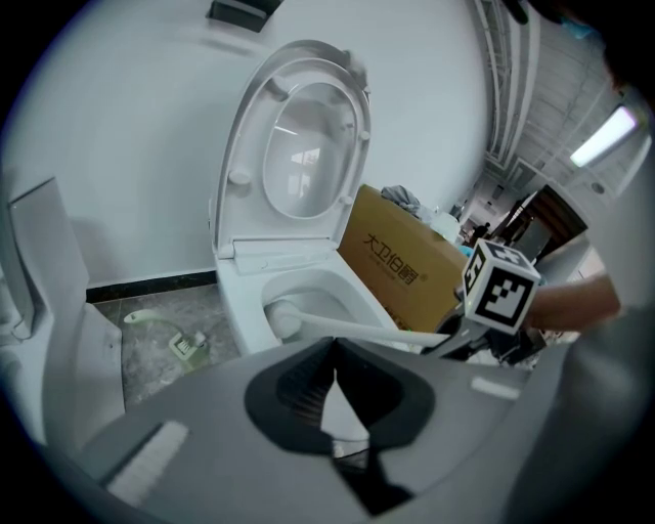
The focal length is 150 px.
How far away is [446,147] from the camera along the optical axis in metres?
1.081

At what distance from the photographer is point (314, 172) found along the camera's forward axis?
40.2 centimetres

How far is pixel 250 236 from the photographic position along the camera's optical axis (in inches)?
13.46

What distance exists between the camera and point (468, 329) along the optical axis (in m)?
0.149

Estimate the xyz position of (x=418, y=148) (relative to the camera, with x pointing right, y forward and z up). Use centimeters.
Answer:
(62.8, 89.1, 82.6)

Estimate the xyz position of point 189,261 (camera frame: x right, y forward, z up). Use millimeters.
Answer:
(-629, 544, 2)

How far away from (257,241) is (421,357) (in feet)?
1.275

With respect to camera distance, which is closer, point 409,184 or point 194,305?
point 194,305

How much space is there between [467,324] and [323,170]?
47.7 cm

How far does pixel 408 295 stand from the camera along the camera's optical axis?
719mm

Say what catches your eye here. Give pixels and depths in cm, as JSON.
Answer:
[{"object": "brush", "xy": [288, 319], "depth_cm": 37.7}]

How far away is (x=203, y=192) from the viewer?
1.390ft

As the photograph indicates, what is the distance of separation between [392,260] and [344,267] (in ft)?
1.212

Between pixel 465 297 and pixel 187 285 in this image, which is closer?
pixel 465 297

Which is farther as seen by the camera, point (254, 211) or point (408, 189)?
point (408, 189)

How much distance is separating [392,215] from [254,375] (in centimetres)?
80.9

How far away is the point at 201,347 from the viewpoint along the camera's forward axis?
43.3 cm

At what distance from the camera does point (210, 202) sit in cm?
34.4
